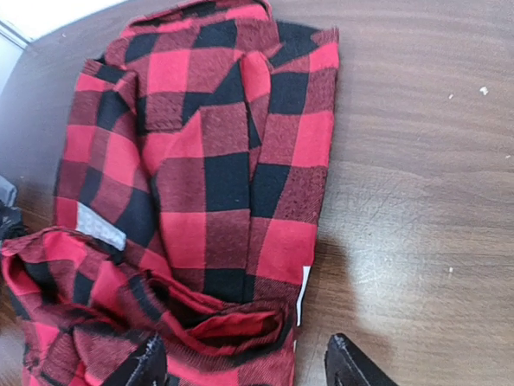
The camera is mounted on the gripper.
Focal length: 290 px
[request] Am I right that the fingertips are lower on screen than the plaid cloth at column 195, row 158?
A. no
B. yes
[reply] B.
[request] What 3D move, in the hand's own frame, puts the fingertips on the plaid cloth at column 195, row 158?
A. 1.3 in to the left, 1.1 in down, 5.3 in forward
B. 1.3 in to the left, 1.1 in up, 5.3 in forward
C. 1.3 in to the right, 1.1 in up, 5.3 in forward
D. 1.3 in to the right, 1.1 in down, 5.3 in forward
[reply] B.
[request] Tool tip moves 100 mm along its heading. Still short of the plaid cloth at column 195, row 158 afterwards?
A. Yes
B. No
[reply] A.
